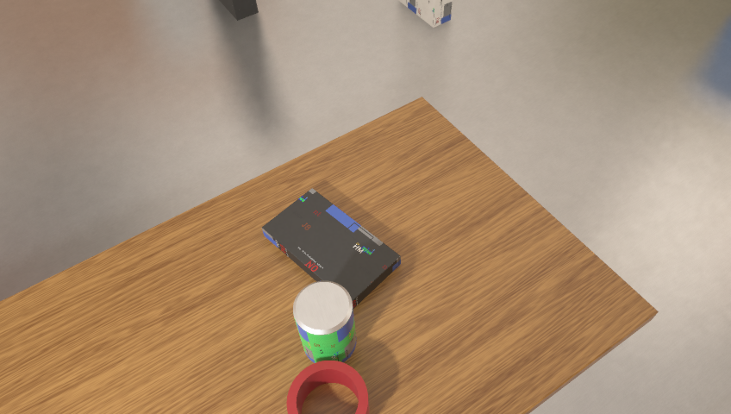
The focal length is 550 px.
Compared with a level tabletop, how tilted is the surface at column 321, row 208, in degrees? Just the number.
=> 0
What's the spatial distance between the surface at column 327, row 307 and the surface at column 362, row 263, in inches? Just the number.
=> 5.8
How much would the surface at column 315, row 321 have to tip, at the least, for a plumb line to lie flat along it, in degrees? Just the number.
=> 90
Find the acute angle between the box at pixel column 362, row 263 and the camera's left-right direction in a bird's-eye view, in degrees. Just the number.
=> 44
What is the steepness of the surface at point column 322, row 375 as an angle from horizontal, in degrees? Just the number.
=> 90
